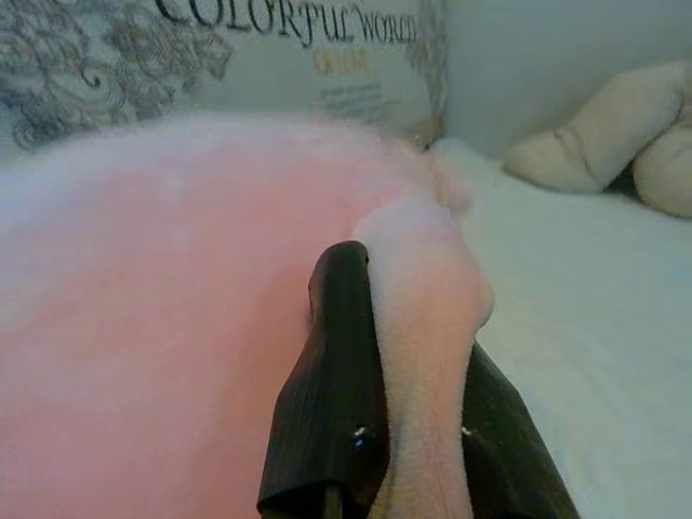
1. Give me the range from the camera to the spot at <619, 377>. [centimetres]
approx. 48 cm
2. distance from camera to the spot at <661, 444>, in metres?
approx. 0.40 m
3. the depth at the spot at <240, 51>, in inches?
approx. 24 in
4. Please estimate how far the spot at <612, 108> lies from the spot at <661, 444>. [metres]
approx. 0.78 m
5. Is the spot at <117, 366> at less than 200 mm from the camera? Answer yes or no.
yes
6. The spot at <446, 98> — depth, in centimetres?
approx. 122 cm
